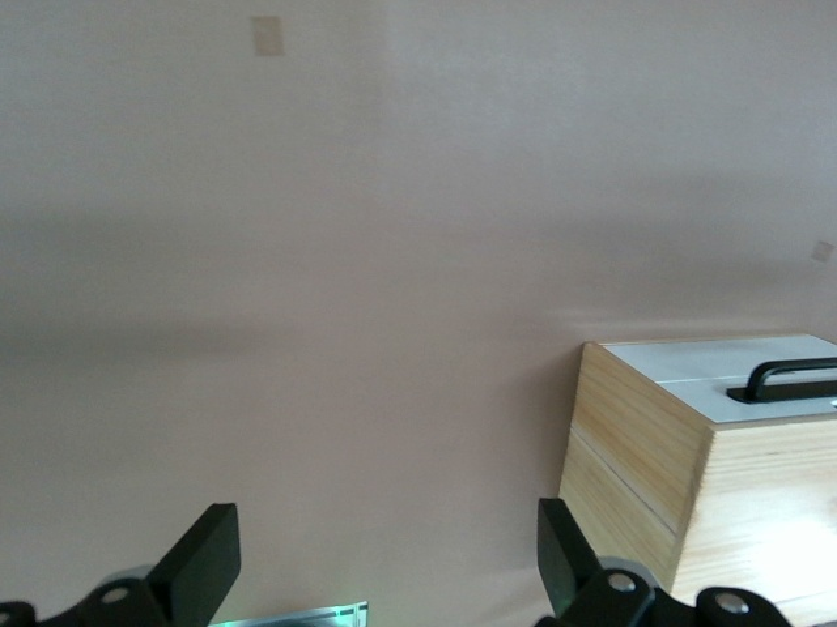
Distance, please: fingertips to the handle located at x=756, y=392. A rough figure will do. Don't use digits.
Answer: seventeen inches
